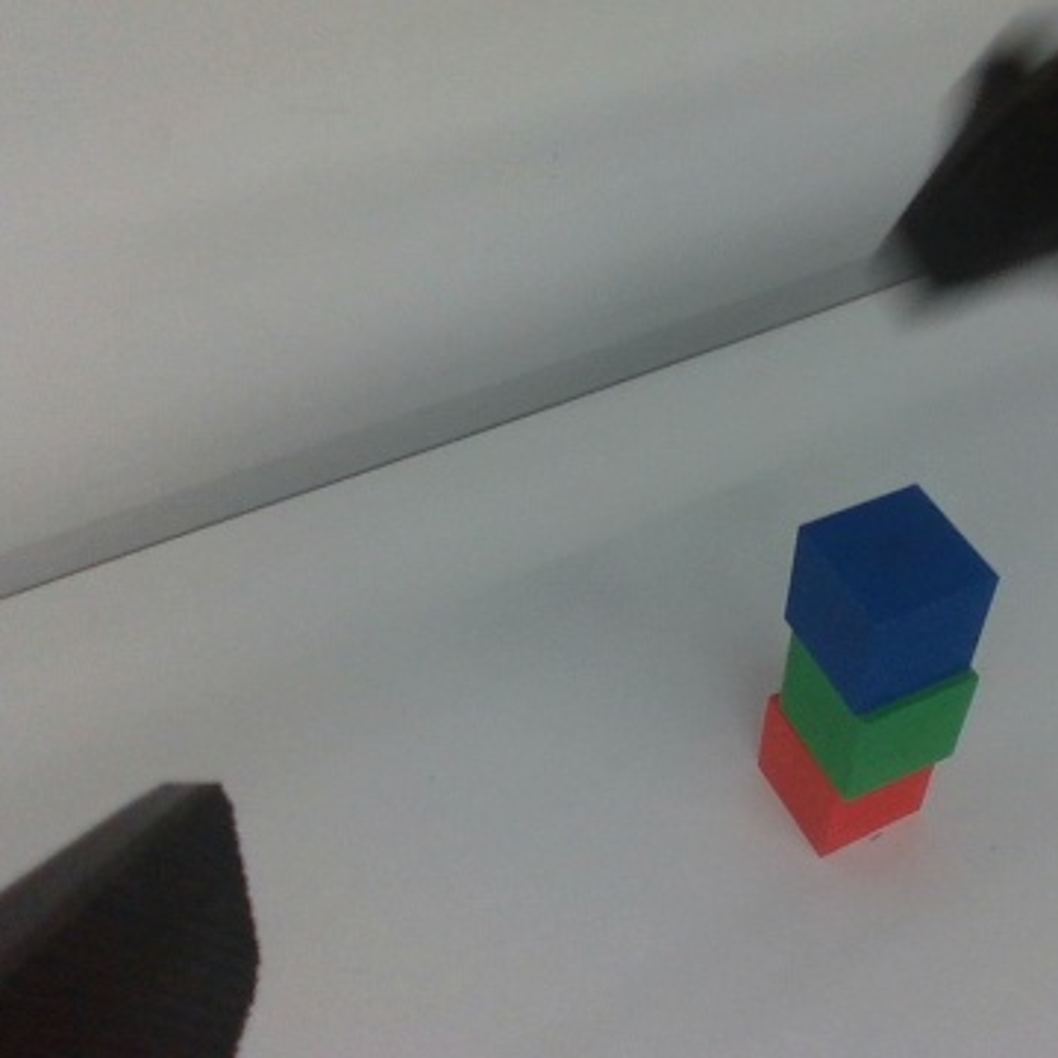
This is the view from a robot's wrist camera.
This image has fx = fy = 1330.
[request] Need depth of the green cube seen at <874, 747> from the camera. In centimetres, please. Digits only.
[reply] 47.4
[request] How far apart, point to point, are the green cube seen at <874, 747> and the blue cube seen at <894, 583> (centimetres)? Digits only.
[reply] 6.9
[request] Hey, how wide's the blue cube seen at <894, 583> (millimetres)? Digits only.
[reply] 67
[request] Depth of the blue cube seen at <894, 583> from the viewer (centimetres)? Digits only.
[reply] 44.0
